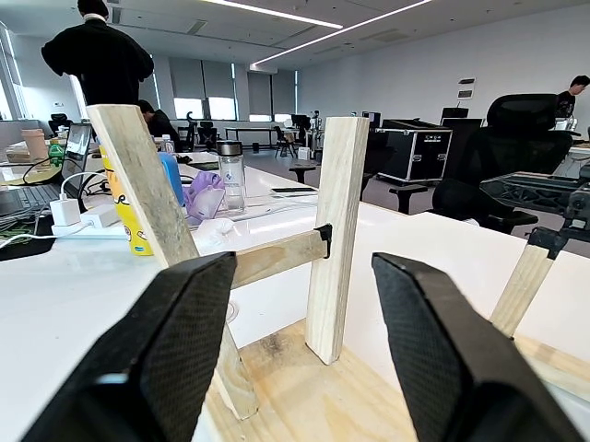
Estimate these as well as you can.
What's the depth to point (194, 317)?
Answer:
6.8 cm.
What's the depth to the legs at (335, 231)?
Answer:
23.4 cm.
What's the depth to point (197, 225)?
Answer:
63.8 cm.
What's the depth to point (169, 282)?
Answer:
6.8 cm.
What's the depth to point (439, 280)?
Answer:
7.0 cm.
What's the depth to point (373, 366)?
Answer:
27.7 cm.
